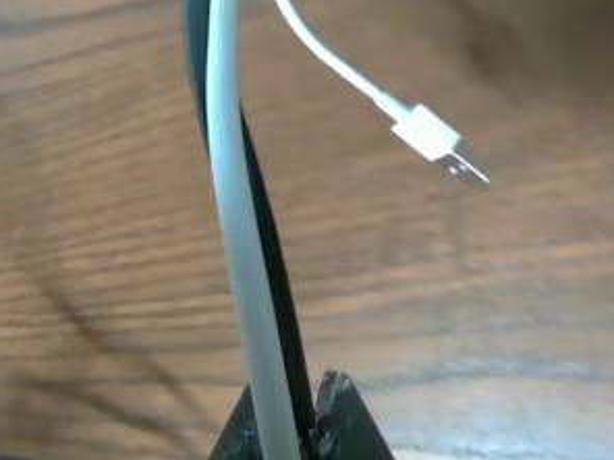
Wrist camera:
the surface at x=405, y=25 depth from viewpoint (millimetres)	222
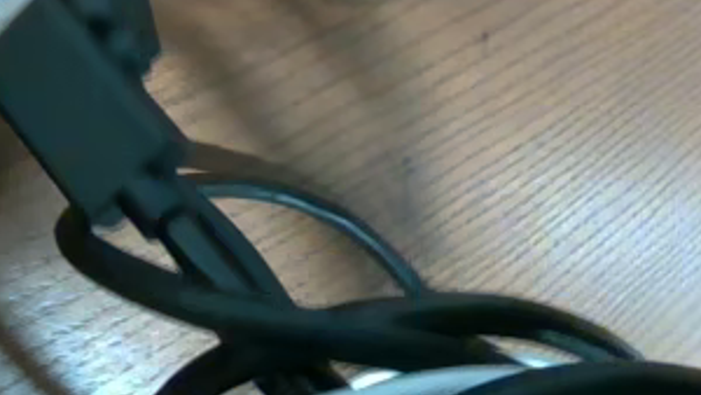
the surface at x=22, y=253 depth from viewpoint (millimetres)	116
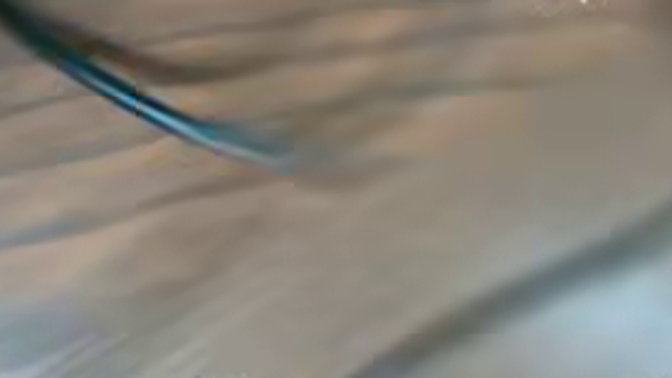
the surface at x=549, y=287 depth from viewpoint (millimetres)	289
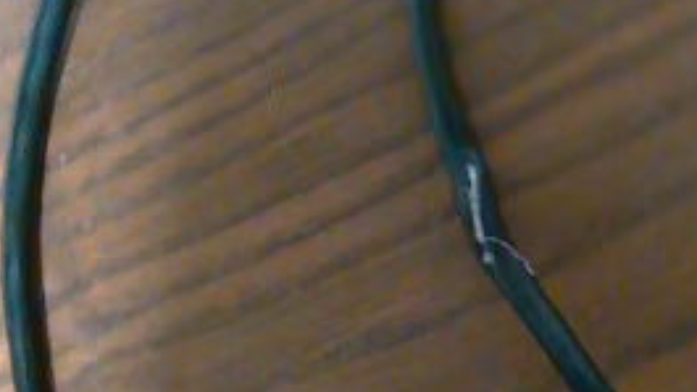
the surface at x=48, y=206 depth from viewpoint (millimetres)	134
